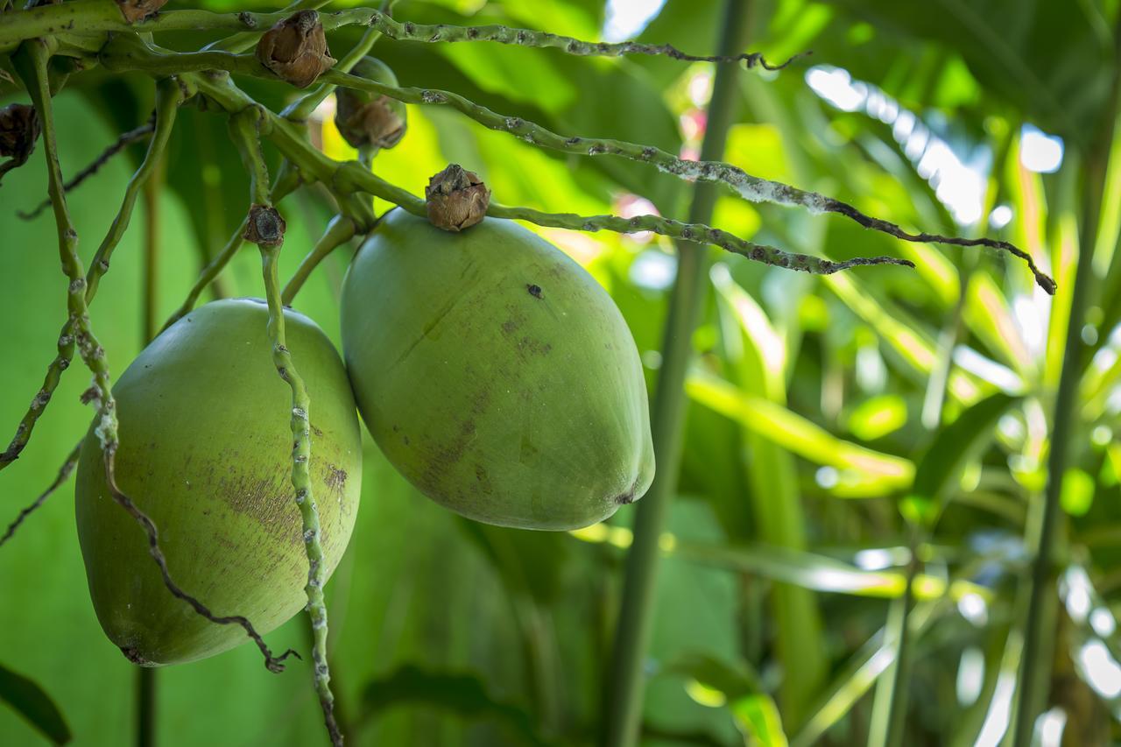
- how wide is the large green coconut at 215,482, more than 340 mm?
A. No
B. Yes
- A
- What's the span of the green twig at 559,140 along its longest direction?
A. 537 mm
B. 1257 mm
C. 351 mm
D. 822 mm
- A
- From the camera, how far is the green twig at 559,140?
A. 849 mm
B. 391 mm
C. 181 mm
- A
